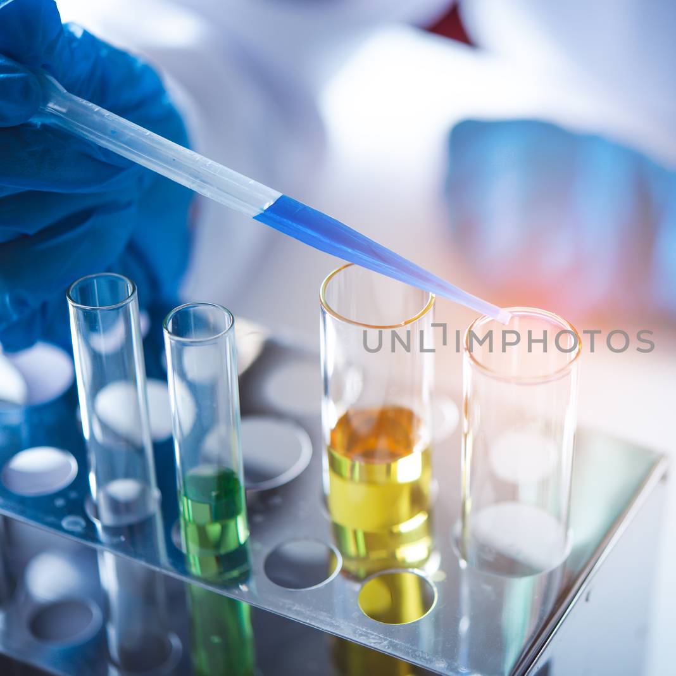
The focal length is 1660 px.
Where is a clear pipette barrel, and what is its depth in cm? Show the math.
Pixel: (240, 192)
Opposite edges: (45, 99), (507, 318)
Apparent span = √((507 − 45)² + (318 − 99)²) = 511 px
Real span ≈ 10.6 cm
Depth = focal length × real span / apparent span = 1660 × 10.6 / 511 = 34.4 cm
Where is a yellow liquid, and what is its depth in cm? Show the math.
Pixel: (380, 489)
Opposite edges: (378, 408), (382, 568)
Apparent span = √((382 − 378)² + (568 − 408)²) = 160 px
Real span ≈ 3.5 cm
Depth = focal length × real span / apparent span = 1660 × 3.5 / 160 = 36.3 cm
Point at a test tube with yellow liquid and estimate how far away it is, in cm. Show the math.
Pixel: (378, 417)
Opposite edges: (369, 271), (381, 569)
Apparent span = √((381 − 369)² + (569 − 271)²) = 298 px
Real span ≈ 6.5 cm
Depth = focal length × real span / apparent span = 1660 × 6.5 / 298 = 36.2 cm
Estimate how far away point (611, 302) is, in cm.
53.7
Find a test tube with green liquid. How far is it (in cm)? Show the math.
Pixel: (207, 440)
Opposite edges: (195, 302), (218, 580)
Apparent span = √((218 − 195)² + (580 − 302)²) = 279 px
Real span ≈ 5.8 cm
Depth = focal length × real span / apparent span = 1660 × 5.8 / 279 = 34.5 cm
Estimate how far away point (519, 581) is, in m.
0.358
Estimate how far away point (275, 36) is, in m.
0.569
